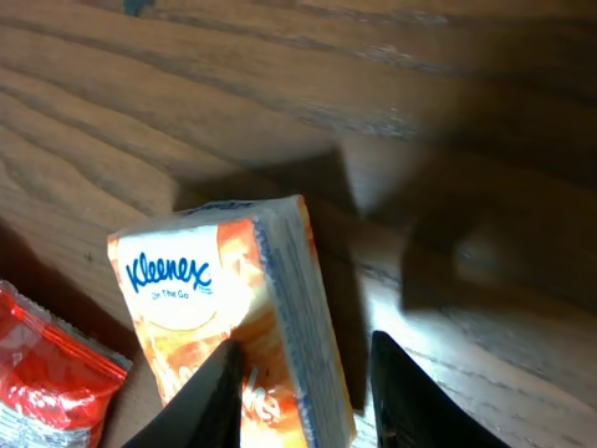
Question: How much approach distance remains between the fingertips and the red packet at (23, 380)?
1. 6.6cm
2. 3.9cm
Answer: 2.

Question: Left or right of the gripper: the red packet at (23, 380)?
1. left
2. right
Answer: 1.

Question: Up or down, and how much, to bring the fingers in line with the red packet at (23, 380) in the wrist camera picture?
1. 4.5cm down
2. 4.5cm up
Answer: 1.

